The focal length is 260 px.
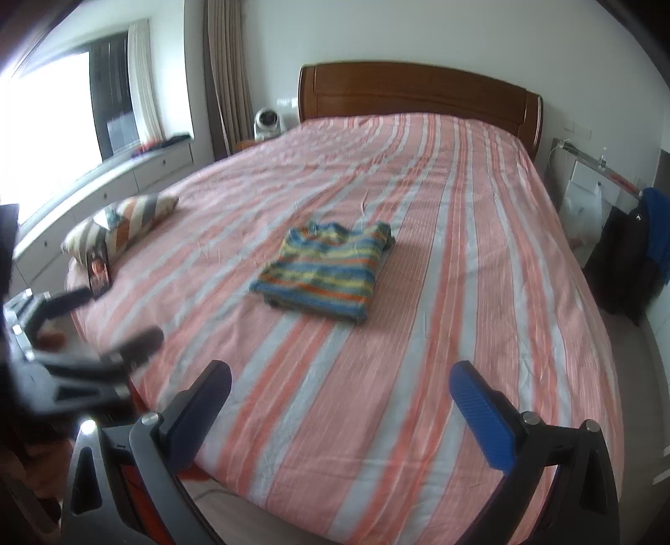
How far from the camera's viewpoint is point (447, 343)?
1.175ft

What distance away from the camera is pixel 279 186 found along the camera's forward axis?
0.785 meters

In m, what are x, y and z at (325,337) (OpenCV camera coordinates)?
(-0.019, 0.071, 0.362)

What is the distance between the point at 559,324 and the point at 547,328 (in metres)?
0.040

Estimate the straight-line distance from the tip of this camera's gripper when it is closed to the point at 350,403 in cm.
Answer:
19.9

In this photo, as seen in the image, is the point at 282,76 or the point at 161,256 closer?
the point at 161,256

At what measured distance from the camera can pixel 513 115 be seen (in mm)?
1135

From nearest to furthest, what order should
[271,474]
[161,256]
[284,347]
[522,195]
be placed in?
[271,474]
[284,347]
[161,256]
[522,195]

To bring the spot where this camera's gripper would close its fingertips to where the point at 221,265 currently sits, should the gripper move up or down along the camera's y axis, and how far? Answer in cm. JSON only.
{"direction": "up", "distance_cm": 8.0}

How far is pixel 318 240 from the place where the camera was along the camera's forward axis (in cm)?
51.8

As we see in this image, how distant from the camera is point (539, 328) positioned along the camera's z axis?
36.7 cm

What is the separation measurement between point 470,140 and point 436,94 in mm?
491

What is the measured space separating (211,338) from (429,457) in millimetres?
339

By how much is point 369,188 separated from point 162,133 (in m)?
2.618

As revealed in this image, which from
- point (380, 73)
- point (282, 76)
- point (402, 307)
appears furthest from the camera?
point (282, 76)

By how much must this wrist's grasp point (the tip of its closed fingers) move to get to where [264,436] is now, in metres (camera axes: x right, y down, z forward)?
(-0.088, 0.138, 0.129)

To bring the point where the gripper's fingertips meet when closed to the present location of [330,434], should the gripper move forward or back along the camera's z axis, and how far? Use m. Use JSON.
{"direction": "forward", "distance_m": 0.137}

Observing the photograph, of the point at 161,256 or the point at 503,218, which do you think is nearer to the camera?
the point at 161,256

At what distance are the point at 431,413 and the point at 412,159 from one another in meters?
1.120

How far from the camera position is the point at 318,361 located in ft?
1.096

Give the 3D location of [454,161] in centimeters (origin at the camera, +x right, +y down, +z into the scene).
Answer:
(58.0, -62.9, 109.6)

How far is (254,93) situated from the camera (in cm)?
190.1

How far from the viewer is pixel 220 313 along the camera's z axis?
38.7 cm

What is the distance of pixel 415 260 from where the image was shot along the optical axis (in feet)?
1.649

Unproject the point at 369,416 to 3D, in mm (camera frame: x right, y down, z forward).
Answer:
(38, 156, 284)

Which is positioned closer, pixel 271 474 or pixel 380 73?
pixel 271 474

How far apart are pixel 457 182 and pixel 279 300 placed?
2.743 ft
